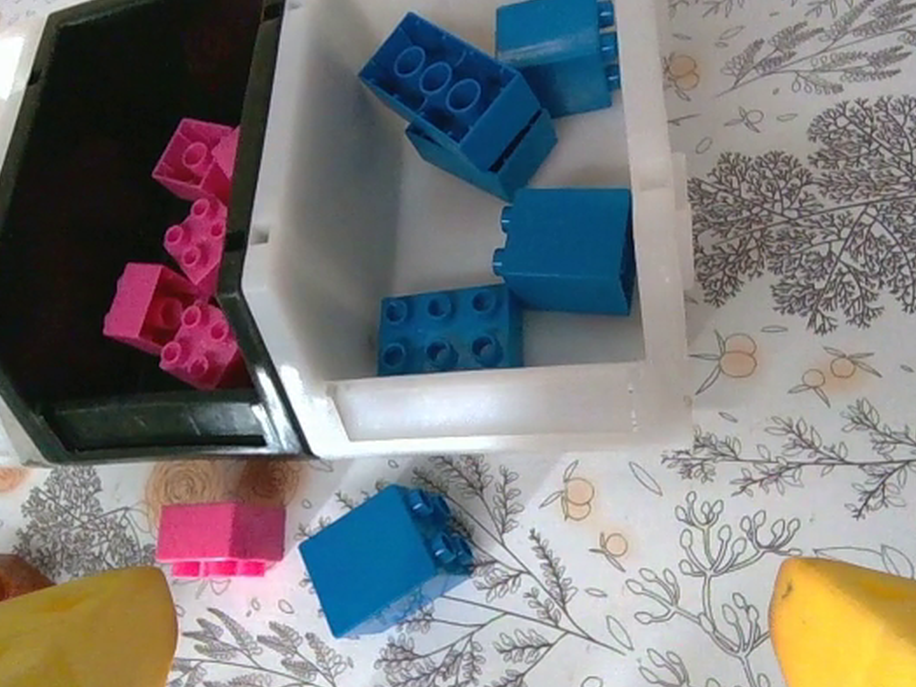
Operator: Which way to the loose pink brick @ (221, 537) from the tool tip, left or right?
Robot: left
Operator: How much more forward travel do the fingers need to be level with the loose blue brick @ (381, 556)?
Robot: around 0.090 meters
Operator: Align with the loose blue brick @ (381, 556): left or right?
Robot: left
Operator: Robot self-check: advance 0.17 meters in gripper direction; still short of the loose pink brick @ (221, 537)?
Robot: no
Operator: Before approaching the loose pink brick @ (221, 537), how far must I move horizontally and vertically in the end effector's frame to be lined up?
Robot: 0.082 meters left, 0.085 meters down
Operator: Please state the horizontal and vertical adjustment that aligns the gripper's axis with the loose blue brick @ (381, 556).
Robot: 0.026 meters left, 0.076 meters down
